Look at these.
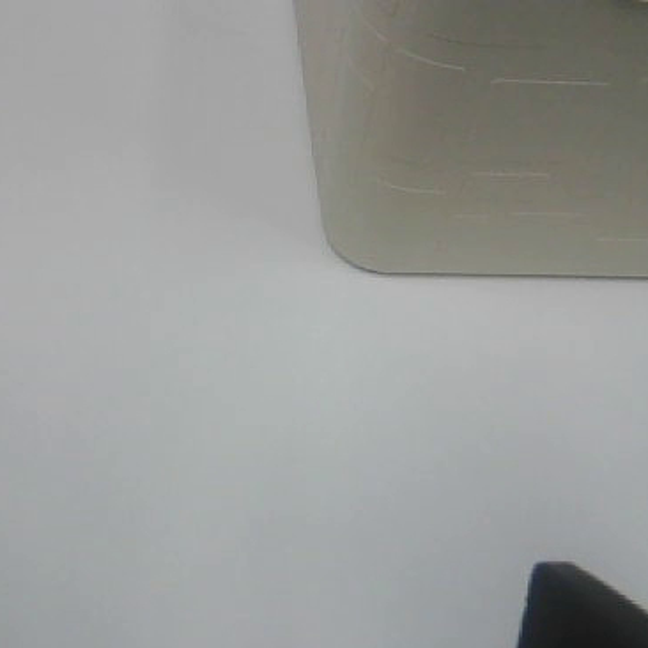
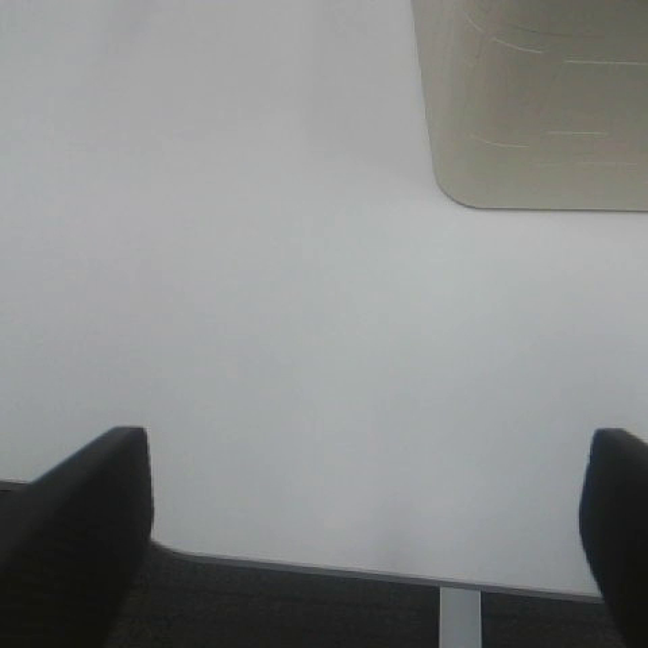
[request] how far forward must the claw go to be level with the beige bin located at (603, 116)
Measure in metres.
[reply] ~0.284 m.
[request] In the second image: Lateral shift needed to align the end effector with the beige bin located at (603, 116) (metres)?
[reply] Right 0.136 m.
